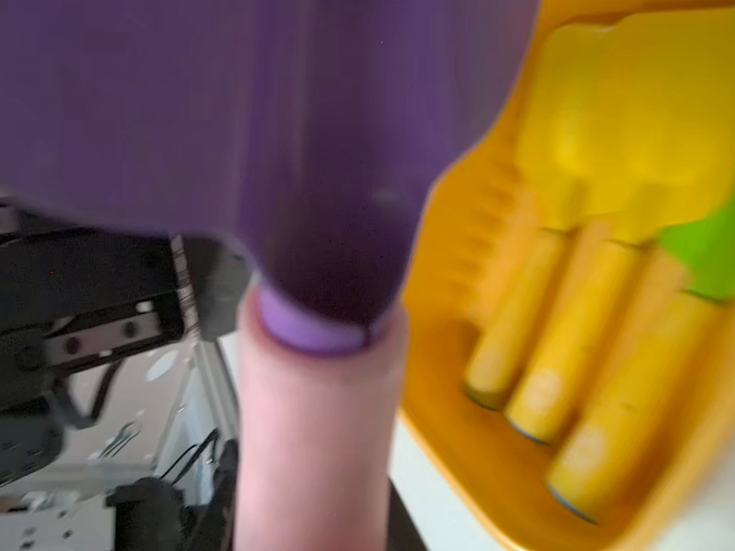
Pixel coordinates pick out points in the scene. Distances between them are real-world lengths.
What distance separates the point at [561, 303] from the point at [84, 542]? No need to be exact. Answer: 38 centimeters.
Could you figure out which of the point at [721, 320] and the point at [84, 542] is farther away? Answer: The point at [84, 542].
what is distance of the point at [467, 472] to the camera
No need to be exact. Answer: 24 centimeters.
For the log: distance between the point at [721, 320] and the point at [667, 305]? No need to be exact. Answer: 2 centimeters.
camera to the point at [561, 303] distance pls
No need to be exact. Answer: 27 centimeters.
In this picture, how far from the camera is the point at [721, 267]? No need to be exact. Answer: 21 centimeters.
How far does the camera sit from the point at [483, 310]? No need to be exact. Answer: 30 centimeters.
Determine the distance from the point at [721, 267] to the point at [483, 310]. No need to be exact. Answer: 12 centimeters.
